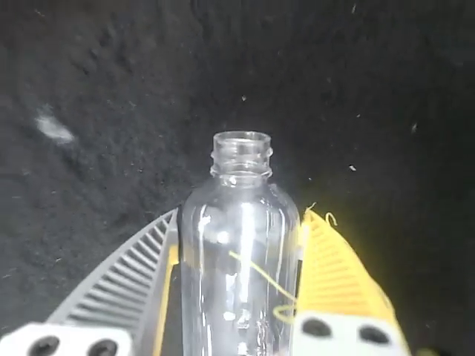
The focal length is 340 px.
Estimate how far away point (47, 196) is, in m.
0.15
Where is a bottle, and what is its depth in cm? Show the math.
Pixel: (240, 222)
Opposite edges: (181, 243), (297, 243)
Apparent size = 297 − 181 = 116 px
Physical size ≈ 4.0 cm
Distance from the camera = focal length × physical size / apparent size = 340 × 4.0 / 116 = 11.7 cm
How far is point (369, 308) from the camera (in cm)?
8.2
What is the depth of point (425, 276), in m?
0.16
